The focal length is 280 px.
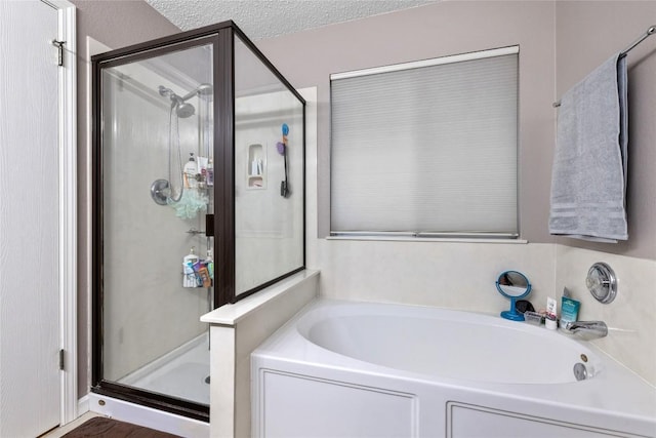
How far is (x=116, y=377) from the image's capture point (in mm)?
1551

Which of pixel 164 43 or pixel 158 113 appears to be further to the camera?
pixel 158 113

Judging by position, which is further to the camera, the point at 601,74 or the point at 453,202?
the point at 453,202

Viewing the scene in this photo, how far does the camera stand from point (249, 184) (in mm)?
1426

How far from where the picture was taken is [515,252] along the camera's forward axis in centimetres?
166

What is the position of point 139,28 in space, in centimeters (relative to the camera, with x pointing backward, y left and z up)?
(-181, 122, 124)

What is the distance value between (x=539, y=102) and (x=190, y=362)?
101 inches

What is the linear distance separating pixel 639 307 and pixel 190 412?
76.8 inches

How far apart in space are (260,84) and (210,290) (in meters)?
1.14

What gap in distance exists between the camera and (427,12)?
181cm

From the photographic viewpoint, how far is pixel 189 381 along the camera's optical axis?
61.1 inches

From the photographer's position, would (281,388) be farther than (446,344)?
No

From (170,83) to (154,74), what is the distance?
0.30 feet

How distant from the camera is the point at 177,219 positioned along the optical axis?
1.73m

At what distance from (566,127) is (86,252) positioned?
2571 mm

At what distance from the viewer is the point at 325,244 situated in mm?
2008

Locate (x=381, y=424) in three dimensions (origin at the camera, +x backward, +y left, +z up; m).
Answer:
(-1.00, -0.19, -0.74)

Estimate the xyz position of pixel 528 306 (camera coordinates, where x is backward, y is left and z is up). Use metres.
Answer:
(-1.62, -1.17, -0.51)

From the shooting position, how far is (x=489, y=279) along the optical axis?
170cm

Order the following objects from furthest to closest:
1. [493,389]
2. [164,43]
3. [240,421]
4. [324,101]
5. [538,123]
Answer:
[324,101]
[538,123]
[164,43]
[240,421]
[493,389]

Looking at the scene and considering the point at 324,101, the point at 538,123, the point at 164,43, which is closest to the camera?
the point at 164,43

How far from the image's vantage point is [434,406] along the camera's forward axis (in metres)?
0.96

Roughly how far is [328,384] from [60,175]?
1653 mm
